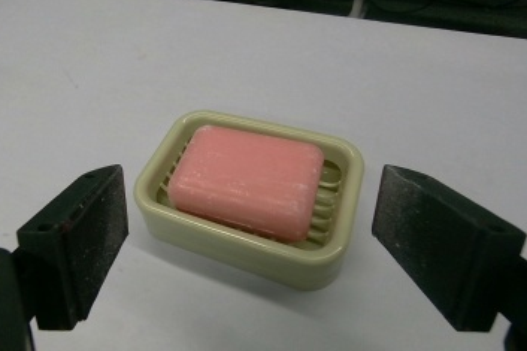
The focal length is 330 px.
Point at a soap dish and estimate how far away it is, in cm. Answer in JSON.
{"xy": [299, 265], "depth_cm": 15.7}
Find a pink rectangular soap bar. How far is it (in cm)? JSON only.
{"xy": [247, 175], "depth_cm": 17.0}
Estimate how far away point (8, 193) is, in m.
0.24
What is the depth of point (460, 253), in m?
0.07
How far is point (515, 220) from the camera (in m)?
0.19
